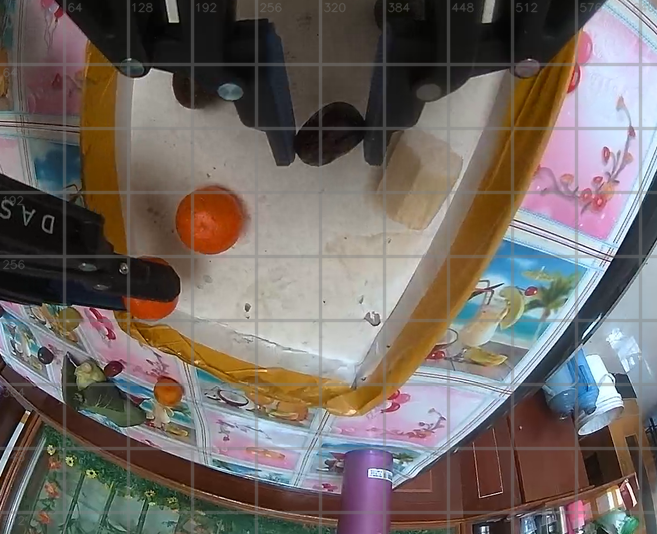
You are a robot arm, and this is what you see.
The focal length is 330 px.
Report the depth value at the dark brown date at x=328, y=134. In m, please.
0.105
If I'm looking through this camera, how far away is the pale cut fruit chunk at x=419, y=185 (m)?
0.124
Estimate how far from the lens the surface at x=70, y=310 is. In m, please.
0.263
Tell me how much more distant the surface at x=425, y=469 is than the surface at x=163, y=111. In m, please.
0.225
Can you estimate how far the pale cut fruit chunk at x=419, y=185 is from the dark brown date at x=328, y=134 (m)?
0.042
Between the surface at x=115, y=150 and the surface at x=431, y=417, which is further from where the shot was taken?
surface at x=431, y=417
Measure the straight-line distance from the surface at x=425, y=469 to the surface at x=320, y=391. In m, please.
0.277
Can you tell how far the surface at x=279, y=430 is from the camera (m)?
0.352
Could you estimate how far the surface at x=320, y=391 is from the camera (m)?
0.213
